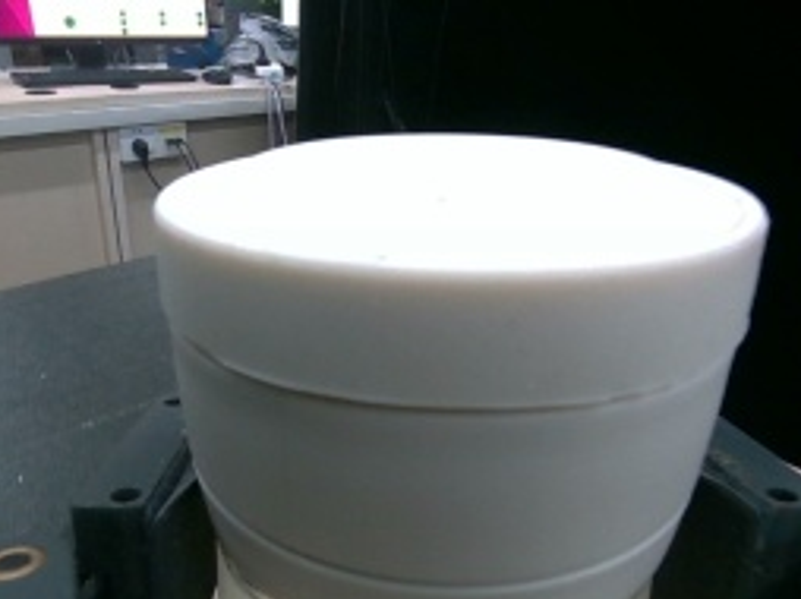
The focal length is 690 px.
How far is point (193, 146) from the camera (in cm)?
175.9
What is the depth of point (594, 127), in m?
1.183
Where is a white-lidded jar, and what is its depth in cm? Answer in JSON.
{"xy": [452, 411], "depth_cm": 5.2}
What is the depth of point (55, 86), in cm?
163.4
